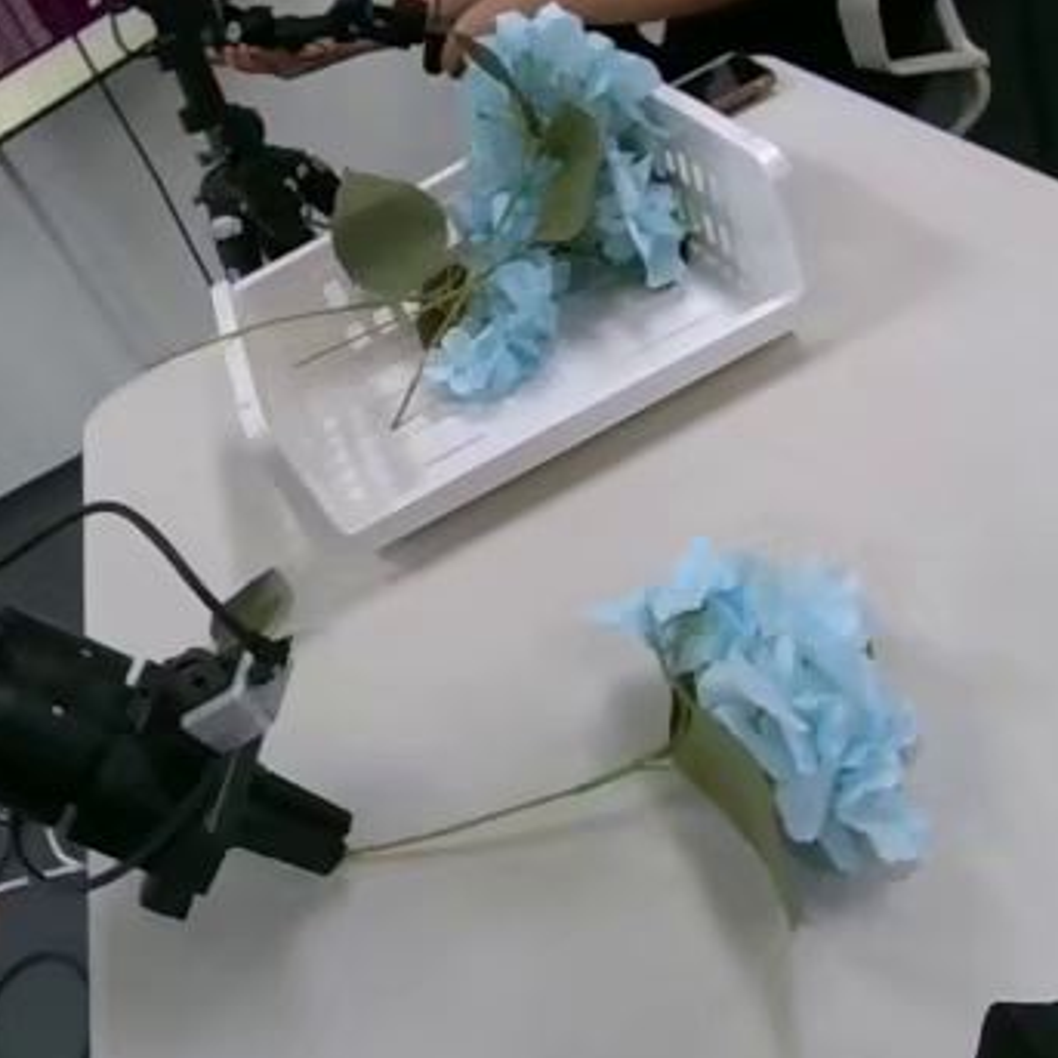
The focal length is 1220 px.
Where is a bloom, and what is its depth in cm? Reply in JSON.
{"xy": [800, 673], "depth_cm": 51.7}
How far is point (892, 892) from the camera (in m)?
0.479
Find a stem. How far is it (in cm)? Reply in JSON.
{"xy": [655, 763], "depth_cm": 57.4}
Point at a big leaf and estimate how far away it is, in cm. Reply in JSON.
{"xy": [384, 235], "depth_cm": 92.9}
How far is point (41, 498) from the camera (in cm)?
271.9
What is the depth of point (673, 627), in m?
0.556
